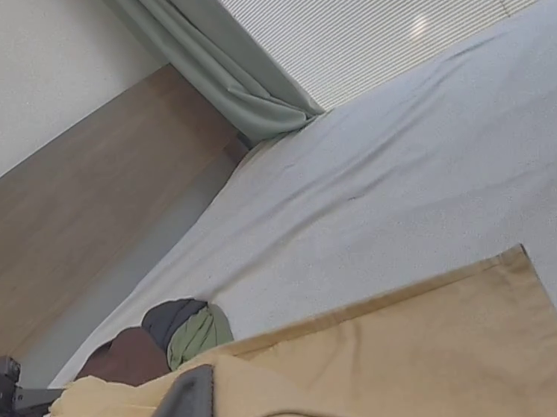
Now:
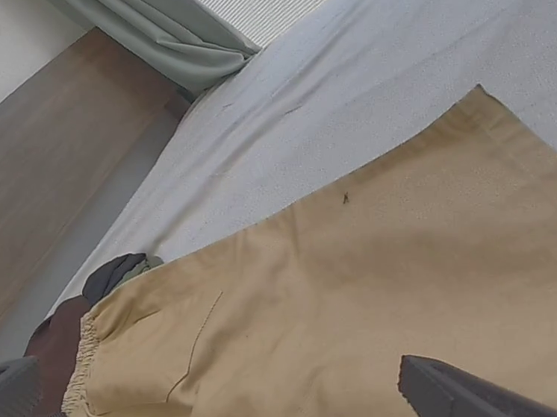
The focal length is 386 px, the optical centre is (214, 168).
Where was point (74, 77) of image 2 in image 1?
[145, 110]
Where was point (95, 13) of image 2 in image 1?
[172, 51]
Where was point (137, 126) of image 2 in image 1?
[197, 164]
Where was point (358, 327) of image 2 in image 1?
[393, 413]
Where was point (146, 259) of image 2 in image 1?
[207, 307]
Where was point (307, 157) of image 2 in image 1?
[365, 252]
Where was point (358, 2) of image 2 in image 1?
[424, 96]
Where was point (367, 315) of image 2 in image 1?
[401, 406]
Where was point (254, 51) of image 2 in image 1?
[316, 113]
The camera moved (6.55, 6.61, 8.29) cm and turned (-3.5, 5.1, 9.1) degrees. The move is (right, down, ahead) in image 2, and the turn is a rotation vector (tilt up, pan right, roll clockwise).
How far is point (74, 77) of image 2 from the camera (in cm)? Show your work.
Match in image 1: (145, 110)
Lens distortion: too large to triangulate
Depth by eye ≈ 122.4 cm
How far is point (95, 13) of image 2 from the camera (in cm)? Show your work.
Match in image 1: (172, 51)
Lens distortion: too large to triangulate
Depth by eye ≈ 121.8 cm
